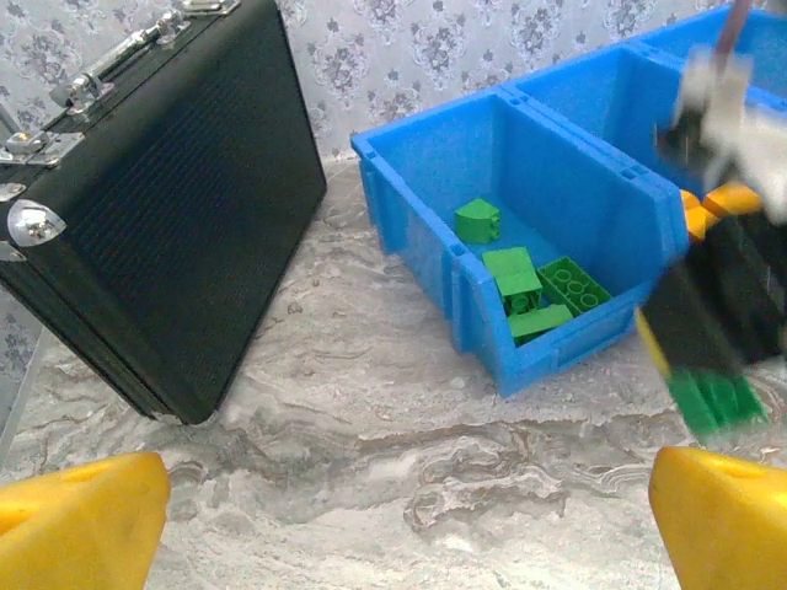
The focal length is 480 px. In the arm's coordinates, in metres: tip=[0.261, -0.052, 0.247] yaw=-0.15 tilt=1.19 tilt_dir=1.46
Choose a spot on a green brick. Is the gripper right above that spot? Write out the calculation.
Green brick: pixel (476, 220)
Spot straight below the gripper: below the picture
Offset right in the picture ≈ 0.047 m
Offset up in the picture ≈ 0.320 m
Picture right, in the arm's axes = (cos(yaw), sin(yaw)) = (cos(-0.15), sin(-0.15)) = (0.989, -0.149)
Picture up, in the arm's axes = (-sin(yaw), cos(yaw)) = (0.149, 0.989)
Move = offset right · picture right + offset up · picture up = 0.047 · (0.989, -0.149) + 0.320 · (0.149, 0.989) = (0.094, 0.309) m
New position = tip + move = (0.261, -0.052) + (0.094, 0.309) = (0.355, 0.257) m
Distance to move = √(0.094² + 0.309²) = 0.323 m
Lined up (within 0.02 m)? 0.323 ≥ 0.02, so no
